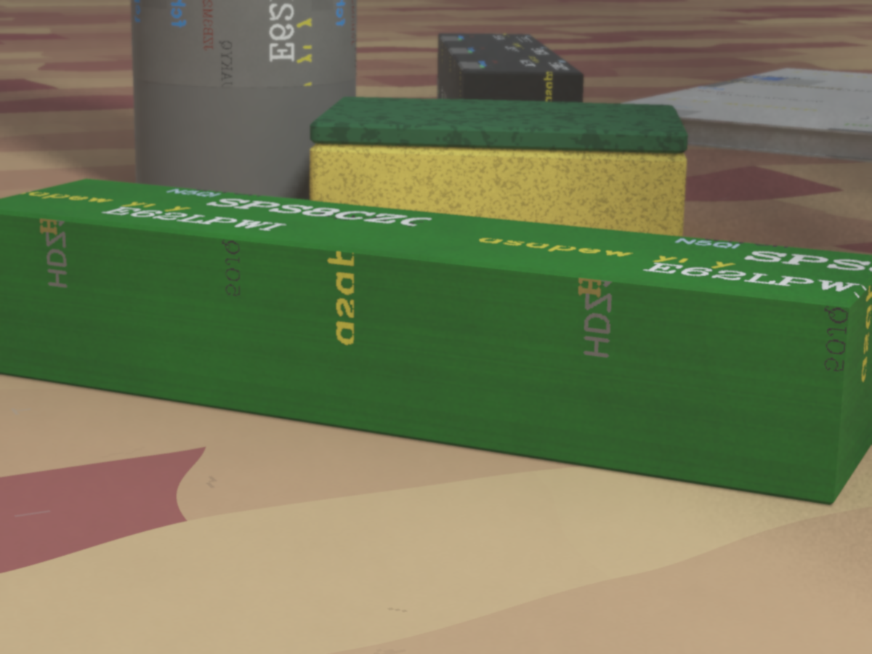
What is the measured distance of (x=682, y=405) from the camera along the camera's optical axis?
0.289m

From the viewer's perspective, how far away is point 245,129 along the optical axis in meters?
0.539

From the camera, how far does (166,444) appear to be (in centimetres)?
30.9

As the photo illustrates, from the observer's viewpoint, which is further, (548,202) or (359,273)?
(548,202)

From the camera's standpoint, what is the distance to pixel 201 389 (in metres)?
0.331

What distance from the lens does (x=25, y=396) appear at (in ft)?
1.108

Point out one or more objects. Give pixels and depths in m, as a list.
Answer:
- sponge [506,160]: 0.467 m

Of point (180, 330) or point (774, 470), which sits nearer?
point (774, 470)

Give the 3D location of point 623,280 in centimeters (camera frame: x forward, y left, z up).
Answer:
(28.9, -3.2, 0.8)

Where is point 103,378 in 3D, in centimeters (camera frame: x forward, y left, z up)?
(34.0, 6.8, -1.0)

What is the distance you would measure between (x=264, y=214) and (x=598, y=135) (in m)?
0.148

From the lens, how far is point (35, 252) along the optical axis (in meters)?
0.341

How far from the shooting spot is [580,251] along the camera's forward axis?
0.311 meters

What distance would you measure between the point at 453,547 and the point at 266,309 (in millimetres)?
78

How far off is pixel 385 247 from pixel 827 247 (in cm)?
22.8

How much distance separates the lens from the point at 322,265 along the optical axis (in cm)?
31.3

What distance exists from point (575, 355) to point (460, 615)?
7.2 centimetres

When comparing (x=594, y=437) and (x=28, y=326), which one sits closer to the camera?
(x=594, y=437)
